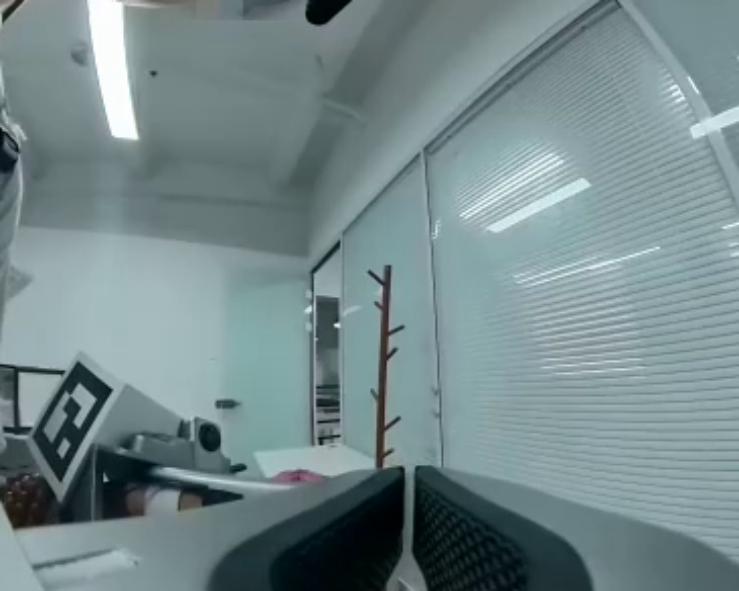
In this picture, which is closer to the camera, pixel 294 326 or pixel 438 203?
pixel 438 203

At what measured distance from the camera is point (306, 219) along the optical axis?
11.510ft

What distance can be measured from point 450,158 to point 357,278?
42.60 inches

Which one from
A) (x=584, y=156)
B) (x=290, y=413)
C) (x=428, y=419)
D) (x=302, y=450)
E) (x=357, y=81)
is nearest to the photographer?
(x=584, y=156)

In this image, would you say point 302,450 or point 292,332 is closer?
point 302,450

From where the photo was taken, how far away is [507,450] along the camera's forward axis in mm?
938

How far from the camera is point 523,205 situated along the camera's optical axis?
1.027 m

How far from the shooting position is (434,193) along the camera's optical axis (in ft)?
4.977

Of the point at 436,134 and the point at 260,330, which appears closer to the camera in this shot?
the point at 436,134

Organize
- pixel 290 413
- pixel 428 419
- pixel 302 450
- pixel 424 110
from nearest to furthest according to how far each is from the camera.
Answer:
pixel 428 419 → pixel 424 110 → pixel 302 450 → pixel 290 413

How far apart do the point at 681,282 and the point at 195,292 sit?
3.447 metres

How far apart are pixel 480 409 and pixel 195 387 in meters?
2.696

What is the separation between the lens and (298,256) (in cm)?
338.9

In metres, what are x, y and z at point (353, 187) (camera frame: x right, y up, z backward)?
(-0.141, 0.872, -2.443)

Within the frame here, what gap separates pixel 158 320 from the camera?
107.12 inches

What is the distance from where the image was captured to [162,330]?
2715mm

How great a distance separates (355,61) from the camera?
218.5 cm

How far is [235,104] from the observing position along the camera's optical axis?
2.530m

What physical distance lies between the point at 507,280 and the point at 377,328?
991 mm

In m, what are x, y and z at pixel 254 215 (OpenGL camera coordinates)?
(-1.260, 0.872, -3.290)

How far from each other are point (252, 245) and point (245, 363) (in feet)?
3.980

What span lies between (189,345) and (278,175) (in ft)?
6.439

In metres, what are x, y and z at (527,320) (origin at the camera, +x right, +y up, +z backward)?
(0.537, -0.081, -0.954)
